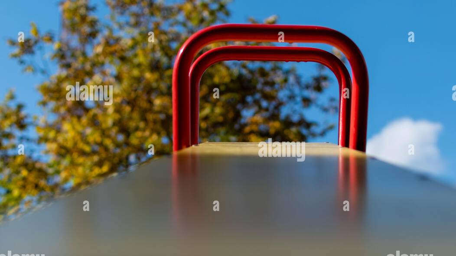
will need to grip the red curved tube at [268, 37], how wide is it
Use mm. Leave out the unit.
310
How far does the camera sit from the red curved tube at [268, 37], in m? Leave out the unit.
1.243
